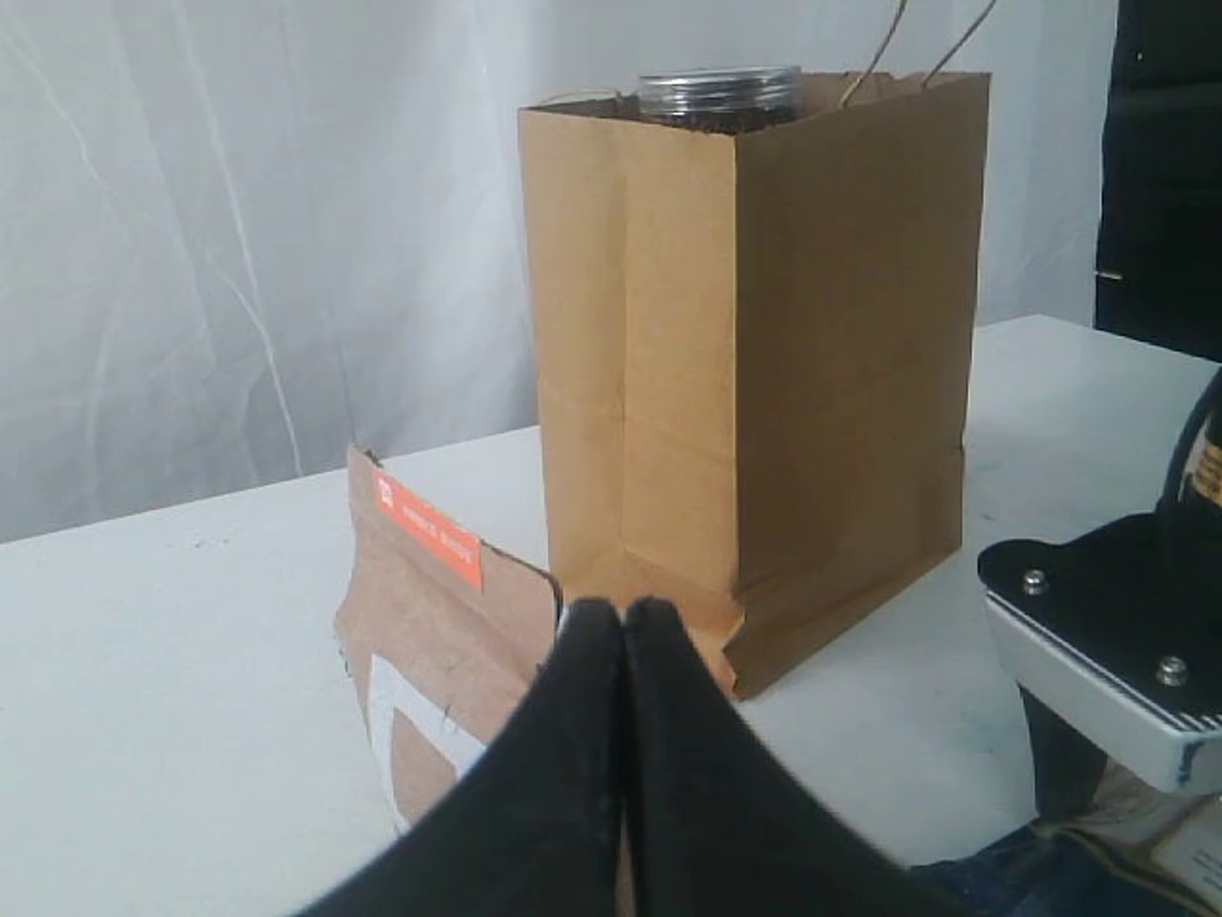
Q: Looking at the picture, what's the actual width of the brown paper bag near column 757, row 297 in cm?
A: 22.6 cm.
